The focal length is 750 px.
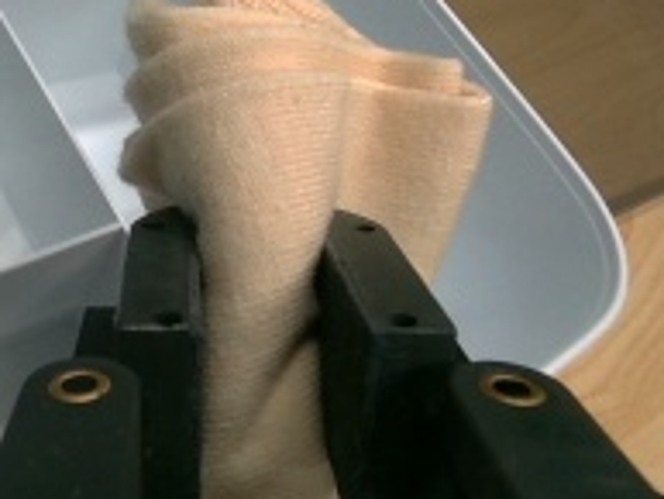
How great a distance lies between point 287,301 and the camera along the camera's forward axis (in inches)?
3.57

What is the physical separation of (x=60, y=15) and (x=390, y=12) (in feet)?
0.343

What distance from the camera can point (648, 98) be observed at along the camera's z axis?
43.4 cm

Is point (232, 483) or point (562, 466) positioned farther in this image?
point (232, 483)

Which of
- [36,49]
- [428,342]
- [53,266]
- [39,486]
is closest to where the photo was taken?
[39,486]

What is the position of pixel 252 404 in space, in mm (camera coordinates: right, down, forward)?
(-10, 18, 90)

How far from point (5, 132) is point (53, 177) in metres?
0.026

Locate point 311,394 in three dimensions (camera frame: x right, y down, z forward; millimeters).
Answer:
(-3, 17, 92)

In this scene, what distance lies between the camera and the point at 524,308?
236 mm

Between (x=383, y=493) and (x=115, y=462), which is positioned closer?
(x=115, y=462)

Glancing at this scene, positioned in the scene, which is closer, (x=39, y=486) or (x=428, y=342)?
(x=39, y=486)

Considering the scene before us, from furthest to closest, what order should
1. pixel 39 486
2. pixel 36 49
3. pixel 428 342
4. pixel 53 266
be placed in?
pixel 36 49 → pixel 53 266 → pixel 428 342 → pixel 39 486

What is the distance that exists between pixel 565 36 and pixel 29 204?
321 mm

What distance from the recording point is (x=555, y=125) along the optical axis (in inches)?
14.86

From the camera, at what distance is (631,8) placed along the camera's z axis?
1.566 ft

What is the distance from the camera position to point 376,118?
0.333 ft

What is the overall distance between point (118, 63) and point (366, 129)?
0.559 feet

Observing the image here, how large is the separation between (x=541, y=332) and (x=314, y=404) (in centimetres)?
14.5

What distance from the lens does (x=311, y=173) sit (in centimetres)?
9.0

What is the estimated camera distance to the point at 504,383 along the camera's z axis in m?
0.071

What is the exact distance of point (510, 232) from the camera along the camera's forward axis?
0.237 m

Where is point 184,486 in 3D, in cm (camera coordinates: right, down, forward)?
(-1.5, 2.4, 7.4)

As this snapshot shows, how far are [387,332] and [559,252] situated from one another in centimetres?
16.5
